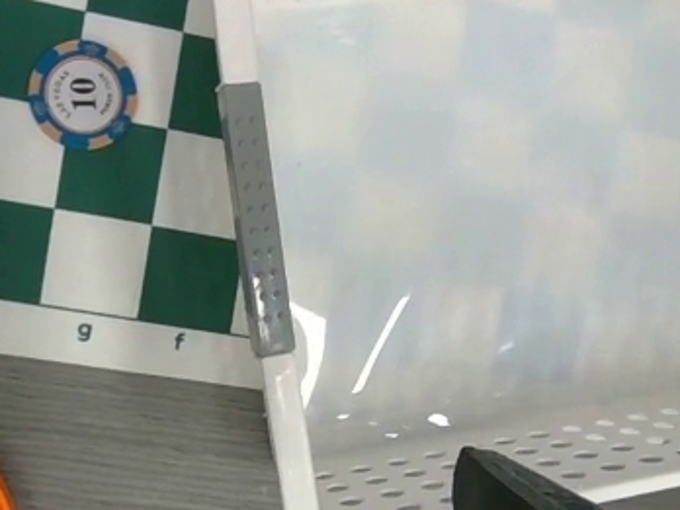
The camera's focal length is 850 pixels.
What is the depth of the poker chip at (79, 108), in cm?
32.0
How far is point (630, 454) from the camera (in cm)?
29.8
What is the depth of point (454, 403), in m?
0.351
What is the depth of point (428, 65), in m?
0.336
